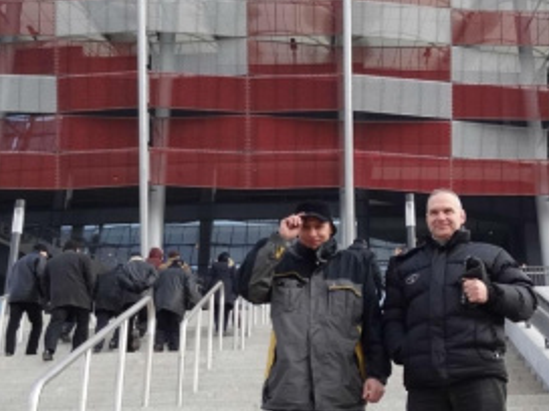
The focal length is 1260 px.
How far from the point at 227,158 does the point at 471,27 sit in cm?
813

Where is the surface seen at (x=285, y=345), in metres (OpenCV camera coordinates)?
(0.04, 0.56, 5.07)

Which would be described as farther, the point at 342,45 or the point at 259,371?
the point at 342,45

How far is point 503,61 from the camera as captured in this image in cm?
3712

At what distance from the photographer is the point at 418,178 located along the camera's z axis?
36385 millimetres

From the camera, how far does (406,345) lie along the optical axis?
4989 millimetres

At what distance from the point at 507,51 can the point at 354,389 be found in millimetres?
33369

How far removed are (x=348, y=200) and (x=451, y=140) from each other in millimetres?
3913

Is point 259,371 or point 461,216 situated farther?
point 259,371

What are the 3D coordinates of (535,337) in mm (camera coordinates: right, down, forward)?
(2921, 1482, 13944)

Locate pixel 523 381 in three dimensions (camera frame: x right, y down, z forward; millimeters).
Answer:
(2504, 1781, 12537)

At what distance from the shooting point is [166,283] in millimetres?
14168

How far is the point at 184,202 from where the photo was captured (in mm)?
41169

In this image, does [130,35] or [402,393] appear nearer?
[402,393]

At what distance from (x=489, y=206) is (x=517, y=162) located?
178 inches

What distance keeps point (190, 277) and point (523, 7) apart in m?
24.9

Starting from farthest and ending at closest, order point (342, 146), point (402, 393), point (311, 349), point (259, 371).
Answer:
point (342, 146), point (259, 371), point (402, 393), point (311, 349)

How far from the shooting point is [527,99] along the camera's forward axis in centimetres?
3668

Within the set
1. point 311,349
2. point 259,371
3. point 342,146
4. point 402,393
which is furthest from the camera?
point 342,146

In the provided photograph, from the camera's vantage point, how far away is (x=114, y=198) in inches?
1582

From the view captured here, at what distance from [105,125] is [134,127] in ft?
2.66

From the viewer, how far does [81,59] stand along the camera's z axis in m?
36.9

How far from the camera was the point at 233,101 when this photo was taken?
36646 millimetres
